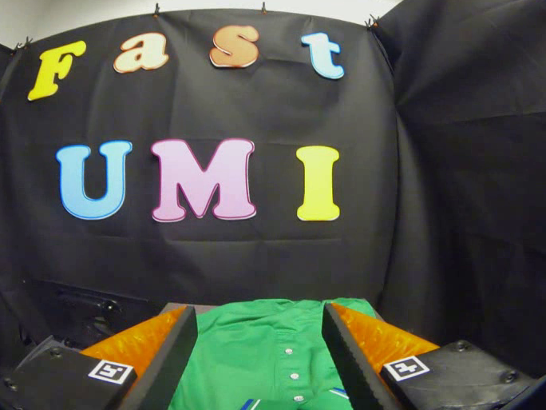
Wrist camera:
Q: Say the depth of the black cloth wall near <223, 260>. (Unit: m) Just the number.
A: 0.864
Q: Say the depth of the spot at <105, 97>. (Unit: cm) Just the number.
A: 75.9
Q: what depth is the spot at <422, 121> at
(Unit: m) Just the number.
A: 0.860
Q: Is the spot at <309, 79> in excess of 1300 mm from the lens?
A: No.
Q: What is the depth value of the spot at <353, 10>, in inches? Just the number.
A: 39.5
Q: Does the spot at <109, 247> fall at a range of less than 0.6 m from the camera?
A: No.
